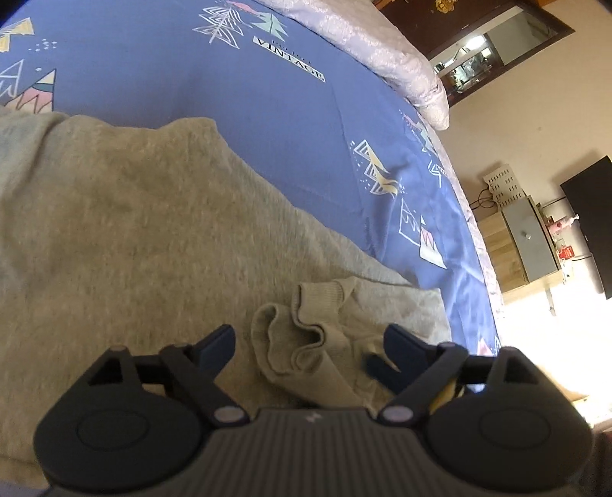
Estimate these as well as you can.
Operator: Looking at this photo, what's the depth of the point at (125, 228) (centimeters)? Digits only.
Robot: 13.9
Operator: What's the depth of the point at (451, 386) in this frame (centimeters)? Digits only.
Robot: 7.3
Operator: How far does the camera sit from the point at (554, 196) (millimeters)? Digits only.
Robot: 1163
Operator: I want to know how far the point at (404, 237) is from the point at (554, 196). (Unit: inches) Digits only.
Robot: 59.5
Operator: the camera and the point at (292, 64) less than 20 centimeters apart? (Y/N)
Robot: N
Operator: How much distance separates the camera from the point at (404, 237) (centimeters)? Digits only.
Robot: 39.2
